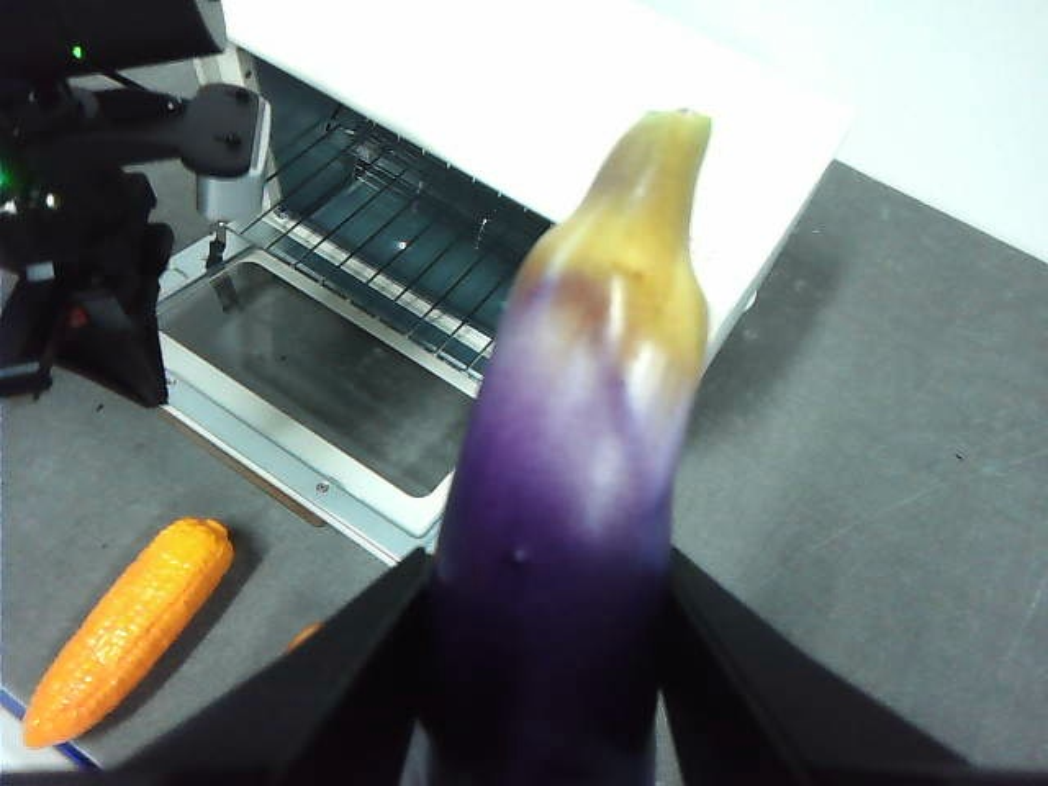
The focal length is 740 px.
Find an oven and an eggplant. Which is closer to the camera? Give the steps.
Oven: at (541, 99), depth ≈ 42.0 cm
Eggplant: at (567, 492), depth ≈ 8.5 cm
Compare the depths: 8.5 < 42.0
Closer to the camera: eggplant
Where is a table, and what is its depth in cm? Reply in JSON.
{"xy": [852, 426], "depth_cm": 58.6}
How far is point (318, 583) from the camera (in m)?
0.46
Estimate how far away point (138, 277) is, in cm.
31.8
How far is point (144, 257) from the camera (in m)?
0.32
